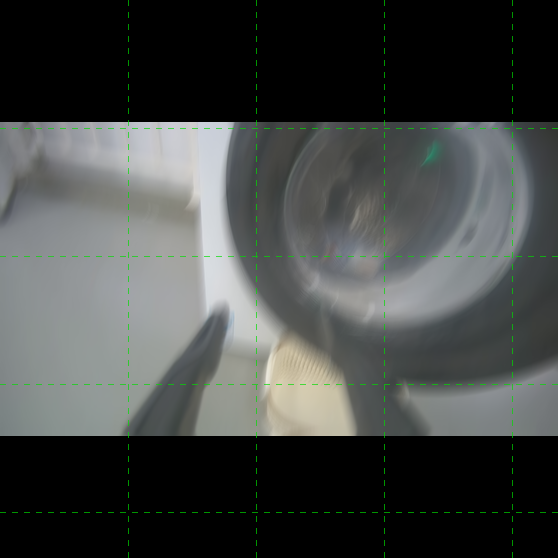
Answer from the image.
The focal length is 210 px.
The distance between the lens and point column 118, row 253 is 81.4 centimeters.
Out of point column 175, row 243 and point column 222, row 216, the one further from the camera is point column 175, row 243.
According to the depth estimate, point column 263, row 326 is 51.9 centimeters from the camera.
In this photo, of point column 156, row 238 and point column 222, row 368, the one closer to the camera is point column 222, row 368.
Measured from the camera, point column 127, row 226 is 96.0 centimeters away.
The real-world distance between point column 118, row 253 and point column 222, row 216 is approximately 70.2 centimeters.
